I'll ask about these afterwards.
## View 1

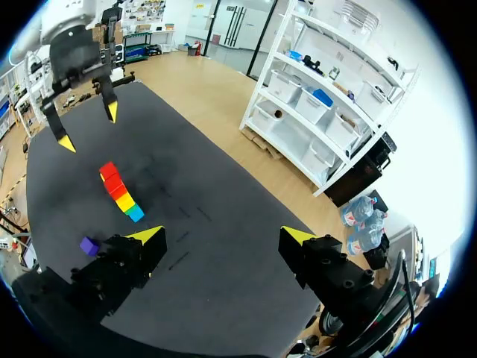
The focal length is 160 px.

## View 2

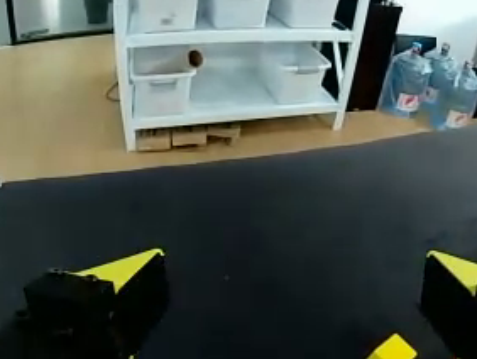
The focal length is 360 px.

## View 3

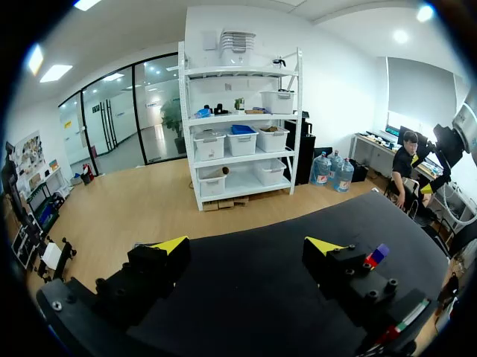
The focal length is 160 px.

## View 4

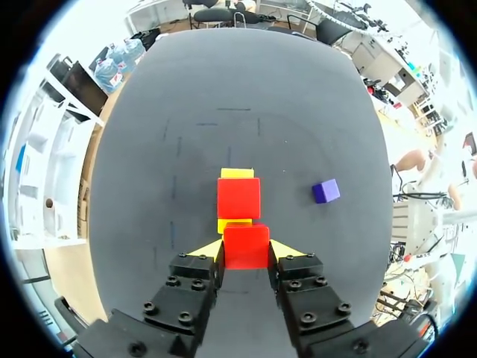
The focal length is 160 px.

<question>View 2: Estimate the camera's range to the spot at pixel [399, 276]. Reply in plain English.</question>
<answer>Maybe 14 inches.</answer>
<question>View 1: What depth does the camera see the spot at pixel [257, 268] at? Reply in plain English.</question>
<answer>The depth is 12 inches.</answer>
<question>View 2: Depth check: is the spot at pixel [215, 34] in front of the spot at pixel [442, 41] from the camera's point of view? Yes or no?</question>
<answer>Yes</answer>
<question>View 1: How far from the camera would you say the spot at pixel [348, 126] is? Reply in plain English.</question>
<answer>The spot at pixel [348, 126] sits about 37 inches away.</answer>
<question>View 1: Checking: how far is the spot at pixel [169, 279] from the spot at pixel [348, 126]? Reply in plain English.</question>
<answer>Around 55 inches.</answer>
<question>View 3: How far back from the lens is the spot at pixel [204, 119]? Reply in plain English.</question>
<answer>49 inches.</answer>
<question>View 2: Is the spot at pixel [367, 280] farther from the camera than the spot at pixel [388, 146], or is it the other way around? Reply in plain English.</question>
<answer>My answer is the spot at pixel [388, 146].</answer>
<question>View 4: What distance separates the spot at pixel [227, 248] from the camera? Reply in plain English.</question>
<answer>The depth is 4 inches.</answer>
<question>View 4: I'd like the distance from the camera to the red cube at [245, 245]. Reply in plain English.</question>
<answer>Estimated at 4 inches.</answer>
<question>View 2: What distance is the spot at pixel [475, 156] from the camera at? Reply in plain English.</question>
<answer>That's 22 inches.</answer>
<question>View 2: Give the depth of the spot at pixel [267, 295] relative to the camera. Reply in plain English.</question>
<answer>Around 14 inches.</answer>
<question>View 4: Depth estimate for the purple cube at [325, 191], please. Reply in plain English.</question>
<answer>Looks like 8 inches.</answer>
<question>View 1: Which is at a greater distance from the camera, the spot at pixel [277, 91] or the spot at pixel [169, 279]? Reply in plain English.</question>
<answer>The spot at pixel [277, 91] is further away.</answer>
